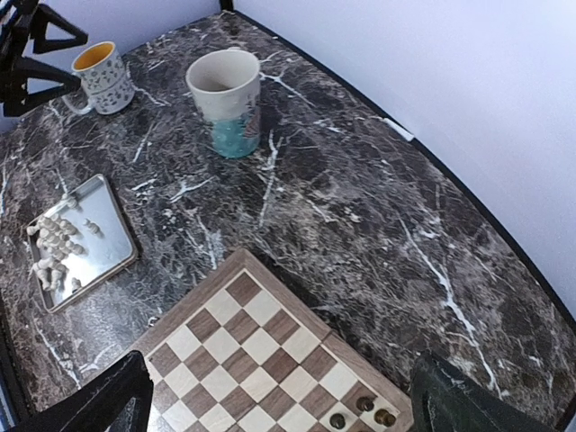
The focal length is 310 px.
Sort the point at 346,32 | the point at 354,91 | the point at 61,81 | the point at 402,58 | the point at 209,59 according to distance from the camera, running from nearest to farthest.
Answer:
the point at 61,81 → the point at 209,59 → the point at 402,58 → the point at 346,32 → the point at 354,91

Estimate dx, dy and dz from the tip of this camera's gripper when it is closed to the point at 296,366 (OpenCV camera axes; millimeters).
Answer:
(17, 106, 205)

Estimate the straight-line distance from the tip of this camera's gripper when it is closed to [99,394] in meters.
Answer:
0.057

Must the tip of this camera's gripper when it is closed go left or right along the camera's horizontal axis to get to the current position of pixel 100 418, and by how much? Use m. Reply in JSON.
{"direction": "left", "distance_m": 0.049}

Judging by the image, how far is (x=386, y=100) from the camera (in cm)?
49.9

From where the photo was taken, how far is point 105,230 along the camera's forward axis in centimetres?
40.2

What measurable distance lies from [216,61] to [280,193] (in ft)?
0.667

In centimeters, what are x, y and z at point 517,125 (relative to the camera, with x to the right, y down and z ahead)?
(30.7, -11.7, 30.5)

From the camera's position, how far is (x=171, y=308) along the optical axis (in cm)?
35.4

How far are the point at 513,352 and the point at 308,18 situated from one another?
2.184 feet

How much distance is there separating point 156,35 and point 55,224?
577 millimetres

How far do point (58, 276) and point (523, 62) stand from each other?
666mm

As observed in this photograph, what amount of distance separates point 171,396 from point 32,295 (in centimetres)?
27.8

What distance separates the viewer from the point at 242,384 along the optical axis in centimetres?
29.0

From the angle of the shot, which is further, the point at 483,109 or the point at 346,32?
the point at 346,32

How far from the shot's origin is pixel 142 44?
26.77 inches

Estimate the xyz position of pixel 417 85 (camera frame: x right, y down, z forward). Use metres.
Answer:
(0.213, -0.205, 0.419)

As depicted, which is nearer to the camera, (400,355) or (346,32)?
(400,355)

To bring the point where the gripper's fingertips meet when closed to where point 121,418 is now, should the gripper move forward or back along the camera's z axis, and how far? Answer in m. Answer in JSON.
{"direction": "back", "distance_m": 0.018}

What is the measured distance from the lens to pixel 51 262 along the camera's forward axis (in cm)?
35.5

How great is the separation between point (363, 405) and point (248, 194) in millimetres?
302

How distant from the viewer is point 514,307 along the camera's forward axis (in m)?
0.335

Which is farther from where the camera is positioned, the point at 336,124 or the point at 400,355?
the point at 336,124

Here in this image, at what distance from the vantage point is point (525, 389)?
0.281 m

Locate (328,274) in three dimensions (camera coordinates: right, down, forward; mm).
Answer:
(59, 70, 371)

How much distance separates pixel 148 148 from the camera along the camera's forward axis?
0.471 m

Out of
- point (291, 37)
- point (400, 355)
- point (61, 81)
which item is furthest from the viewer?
point (291, 37)
